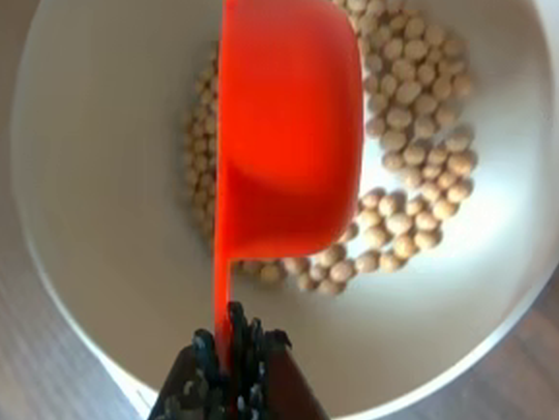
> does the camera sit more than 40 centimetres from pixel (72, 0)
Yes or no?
no
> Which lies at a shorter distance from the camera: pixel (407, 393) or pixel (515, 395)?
pixel (407, 393)
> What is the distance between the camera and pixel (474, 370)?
24.1 centimetres
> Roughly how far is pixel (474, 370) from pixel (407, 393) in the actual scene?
10.4 centimetres
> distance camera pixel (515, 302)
14.0 centimetres
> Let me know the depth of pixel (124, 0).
21.2 centimetres
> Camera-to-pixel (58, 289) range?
18.9 centimetres
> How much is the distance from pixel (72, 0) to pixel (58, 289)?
9.5 centimetres
